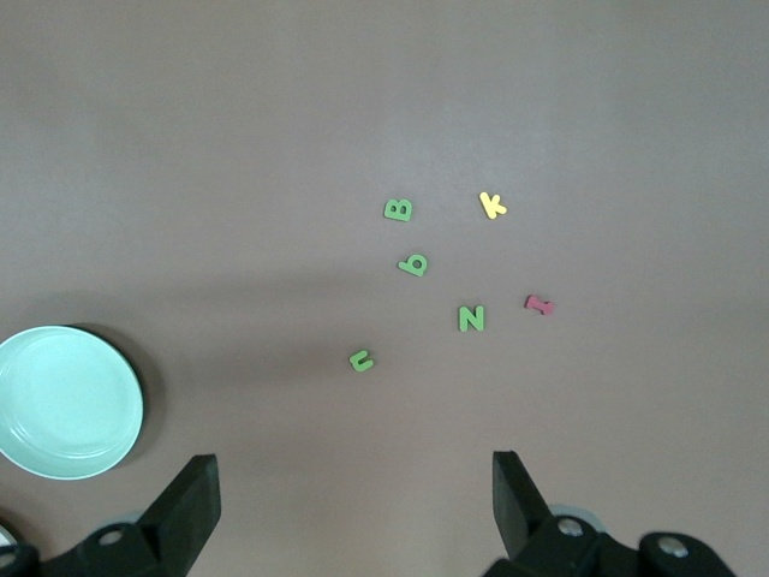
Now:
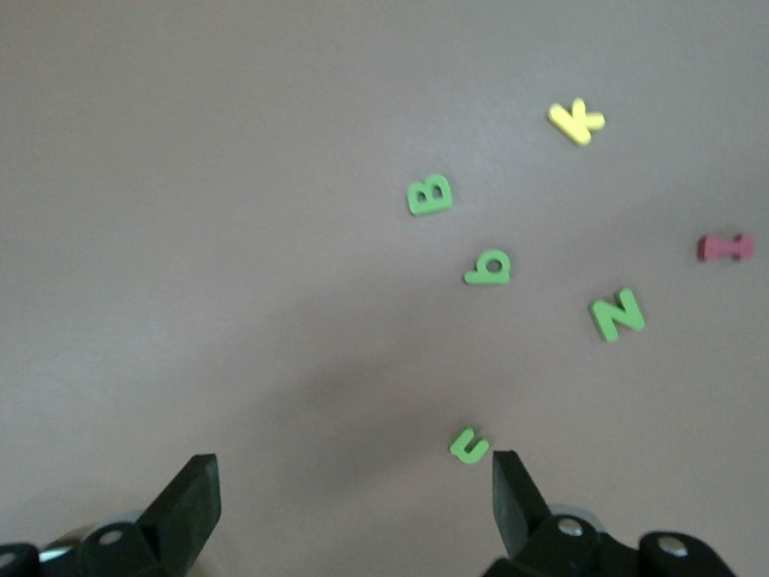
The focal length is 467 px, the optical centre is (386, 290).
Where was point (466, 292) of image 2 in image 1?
[396, 272]
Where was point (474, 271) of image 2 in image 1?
[405, 262]
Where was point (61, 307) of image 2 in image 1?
[142, 177]
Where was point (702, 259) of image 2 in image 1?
[525, 306]
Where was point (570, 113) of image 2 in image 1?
[490, 200]
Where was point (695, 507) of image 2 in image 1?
[469, 440]
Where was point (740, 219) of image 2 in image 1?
[552, 293]
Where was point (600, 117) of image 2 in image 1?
[504, 208]
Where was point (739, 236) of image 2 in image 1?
[548, 302]
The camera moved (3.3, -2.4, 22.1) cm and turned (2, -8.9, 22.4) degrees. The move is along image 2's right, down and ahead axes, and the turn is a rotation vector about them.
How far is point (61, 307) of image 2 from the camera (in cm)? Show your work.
Same point in image 1: (142, 177)
Lens distortion: small
With the camera's turn undone = (142, 177) rotated by (-2, 8.9, -22.4) degrees = (208, 281)
Parallax in x = 208 − 61 = 147 px
Pixels from centre = 208 − 386 = -178 px
Depth = (focal length × move right − pixels from centre × move ahead) ÷ parallax = (467 × 3.3 − (-178) × 22.1) ÷ 147 = (1541.1 − (-3933.8)) ÷ 147 = 5474.9 ÷ 147 = 37.2 cm
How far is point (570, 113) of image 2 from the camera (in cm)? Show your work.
Same point in image 1: (490, 200)
Lens distortion: small
With the camera's turn undone = (490, 200) rotated by (-2, 8.9, -22.4) degrees = (525, 165)
Parallax in y = 165 − 113 = 52 px
Pixels from centre = 165 − 290 = -125 px
Depth = (focal length × move down − pixels from centre × move ahead) ÷ parallax = (467 × (-2.4) − (-125) × 22.1) ÷ 52 = (-1120.8 − (-2762.5)) ÷ 52 = 1641.7 ÷ 52 = 31.6 cm
